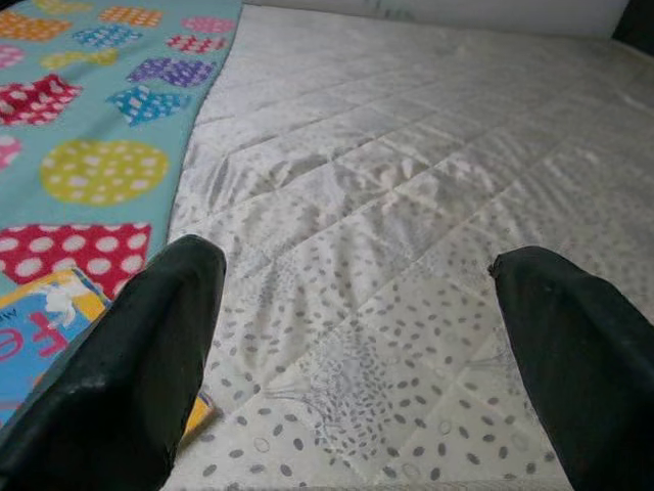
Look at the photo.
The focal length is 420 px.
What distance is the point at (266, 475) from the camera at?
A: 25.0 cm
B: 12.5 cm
A: 25.0 cm
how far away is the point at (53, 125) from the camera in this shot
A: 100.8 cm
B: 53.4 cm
B: 53.4 cm
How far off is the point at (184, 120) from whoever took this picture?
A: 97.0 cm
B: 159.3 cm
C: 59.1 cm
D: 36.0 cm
C: 59.1 cm
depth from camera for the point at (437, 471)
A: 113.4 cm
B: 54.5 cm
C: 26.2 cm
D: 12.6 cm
C: 26.2 cm
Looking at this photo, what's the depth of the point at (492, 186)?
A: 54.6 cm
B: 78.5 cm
A: 54.6 cm
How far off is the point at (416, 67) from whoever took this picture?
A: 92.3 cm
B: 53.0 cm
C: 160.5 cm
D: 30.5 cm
A: 92.3 cm
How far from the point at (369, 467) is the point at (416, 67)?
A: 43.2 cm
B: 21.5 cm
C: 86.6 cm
C: 86.6 cm
